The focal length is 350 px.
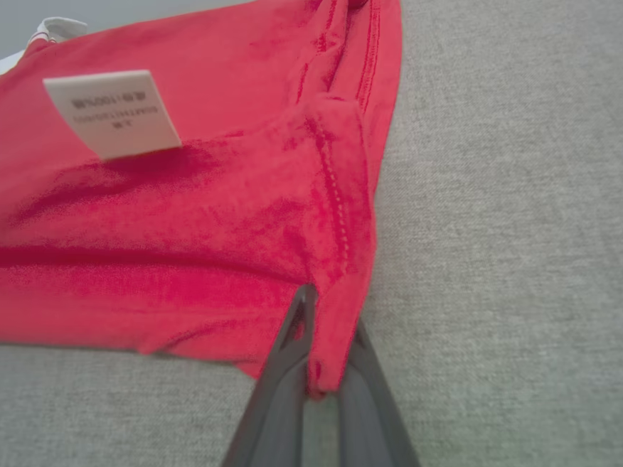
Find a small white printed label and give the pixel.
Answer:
(112,111)

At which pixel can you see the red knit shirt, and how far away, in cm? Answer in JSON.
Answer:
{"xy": [144, 226], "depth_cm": 12.5}

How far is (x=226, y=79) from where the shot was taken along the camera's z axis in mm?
183

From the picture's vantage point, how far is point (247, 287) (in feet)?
0.369

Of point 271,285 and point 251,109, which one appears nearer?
point 271,285

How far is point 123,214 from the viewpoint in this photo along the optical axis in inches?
5.09

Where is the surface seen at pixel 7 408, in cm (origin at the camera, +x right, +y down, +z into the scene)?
(-10.2, 5.9, 11.1)

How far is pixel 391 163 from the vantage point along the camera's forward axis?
0.132 metres

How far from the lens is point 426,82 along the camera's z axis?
15.7cm

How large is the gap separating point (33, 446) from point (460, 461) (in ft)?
0.413

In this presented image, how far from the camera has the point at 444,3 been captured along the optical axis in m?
0.204

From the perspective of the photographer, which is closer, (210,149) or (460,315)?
(460,315)

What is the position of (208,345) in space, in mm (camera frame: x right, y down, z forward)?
(-32, 34, 104)

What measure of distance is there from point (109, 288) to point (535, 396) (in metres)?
0.136

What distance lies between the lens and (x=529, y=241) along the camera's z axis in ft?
0.346

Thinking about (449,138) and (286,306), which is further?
(449,138)

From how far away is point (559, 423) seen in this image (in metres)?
0.079

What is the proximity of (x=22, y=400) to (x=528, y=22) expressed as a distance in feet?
0.869
